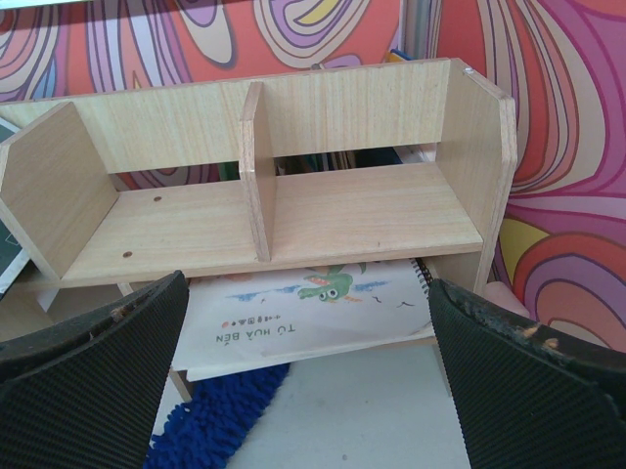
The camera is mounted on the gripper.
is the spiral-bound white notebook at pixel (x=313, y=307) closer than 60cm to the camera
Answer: Yes.
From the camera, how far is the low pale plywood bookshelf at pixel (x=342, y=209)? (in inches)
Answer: 14.9
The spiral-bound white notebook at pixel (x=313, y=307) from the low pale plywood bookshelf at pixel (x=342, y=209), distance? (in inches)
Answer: 4.7
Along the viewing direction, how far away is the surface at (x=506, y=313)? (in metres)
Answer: 0.104
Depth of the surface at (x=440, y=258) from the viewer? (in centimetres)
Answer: 43.4
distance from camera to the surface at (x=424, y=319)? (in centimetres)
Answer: 40.3
